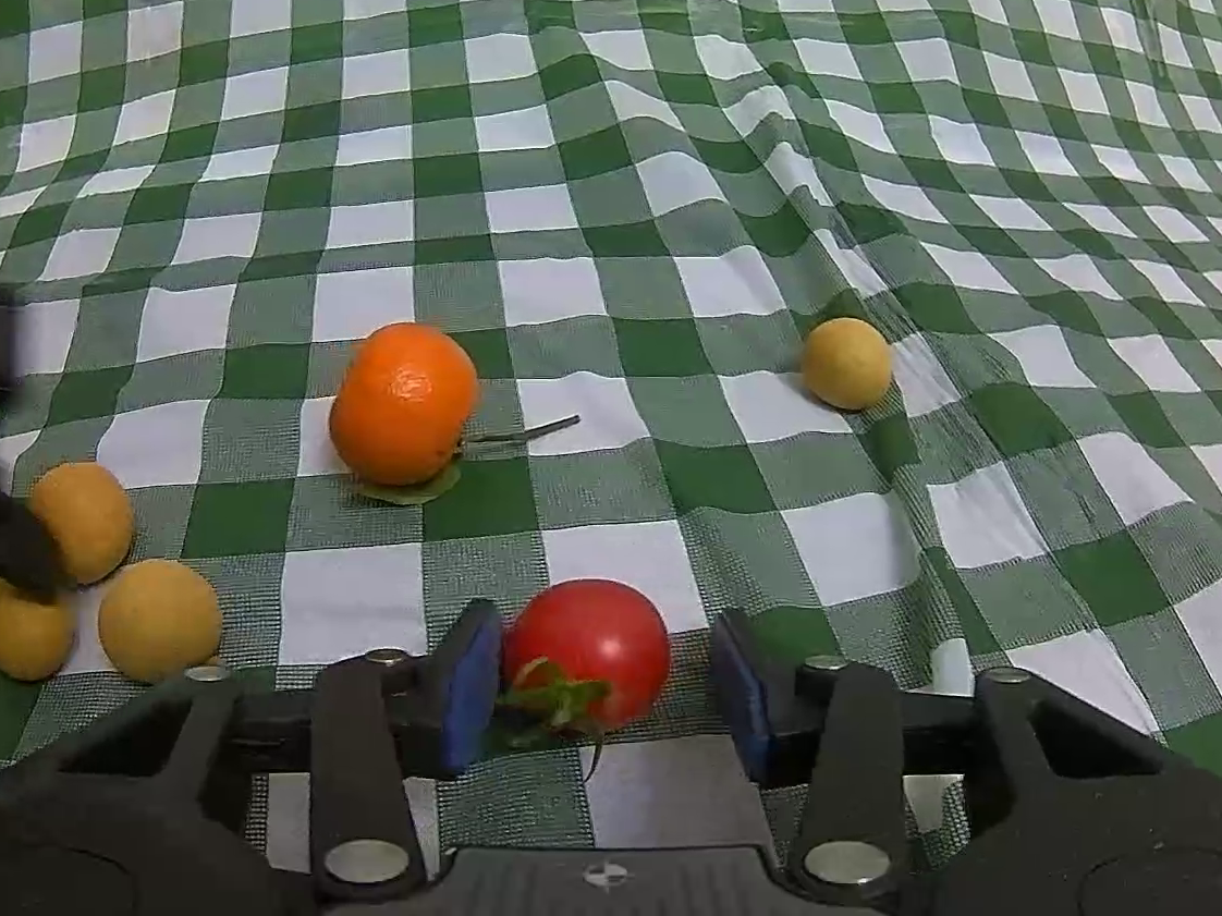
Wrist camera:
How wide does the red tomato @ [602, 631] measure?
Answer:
Roughly 2.7 centimeters
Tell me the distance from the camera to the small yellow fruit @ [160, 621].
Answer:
Roughly 14.1 centimeters
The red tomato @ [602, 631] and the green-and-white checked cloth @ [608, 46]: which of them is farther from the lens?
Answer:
The green-and-white checked cloth
